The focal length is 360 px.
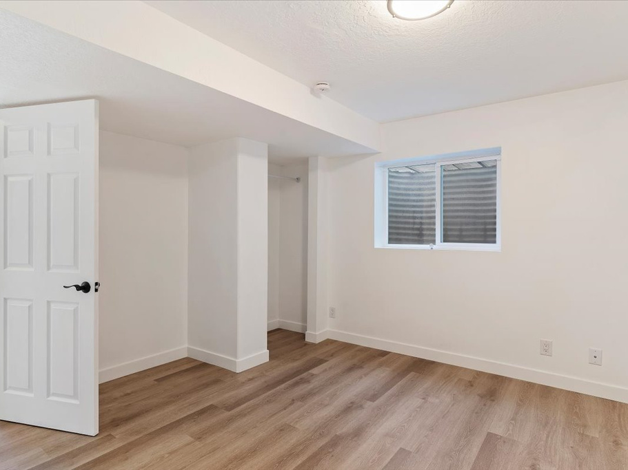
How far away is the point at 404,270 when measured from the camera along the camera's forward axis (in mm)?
3837

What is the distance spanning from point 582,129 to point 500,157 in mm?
634

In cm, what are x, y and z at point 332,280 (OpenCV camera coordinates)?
(22, 55, 439)

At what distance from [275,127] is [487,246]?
2.32 metres

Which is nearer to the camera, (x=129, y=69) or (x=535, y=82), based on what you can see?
(x=129, y=69)

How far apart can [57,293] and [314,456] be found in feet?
6.23

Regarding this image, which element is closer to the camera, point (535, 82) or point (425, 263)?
point (535, 82)

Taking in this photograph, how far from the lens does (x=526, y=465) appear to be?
6.63 feet

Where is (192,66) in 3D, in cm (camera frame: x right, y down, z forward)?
(-69, -96, 204)

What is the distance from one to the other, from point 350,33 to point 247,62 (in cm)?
72

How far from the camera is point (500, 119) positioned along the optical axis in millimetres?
3281

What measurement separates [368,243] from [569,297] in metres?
1.89

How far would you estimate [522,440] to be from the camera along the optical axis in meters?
2.27

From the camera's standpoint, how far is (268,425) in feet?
7.87

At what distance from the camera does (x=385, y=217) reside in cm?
421

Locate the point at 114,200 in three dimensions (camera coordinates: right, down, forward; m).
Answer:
(-1.75, -0.30, 3.12)

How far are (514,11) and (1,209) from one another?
3.32 meters

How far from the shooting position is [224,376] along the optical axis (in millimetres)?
3201

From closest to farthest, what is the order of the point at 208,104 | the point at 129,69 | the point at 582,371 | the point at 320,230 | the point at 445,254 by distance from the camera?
the point at 129,69 → the point at 208,104 → the point at 582,371 → the point at 445,254 → the point at 320,230

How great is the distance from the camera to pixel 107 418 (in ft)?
8.00

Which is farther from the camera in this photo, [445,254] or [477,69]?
[445,254]

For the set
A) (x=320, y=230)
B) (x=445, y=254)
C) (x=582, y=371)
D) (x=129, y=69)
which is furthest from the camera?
(x=320, y=230)

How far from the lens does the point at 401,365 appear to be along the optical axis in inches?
139
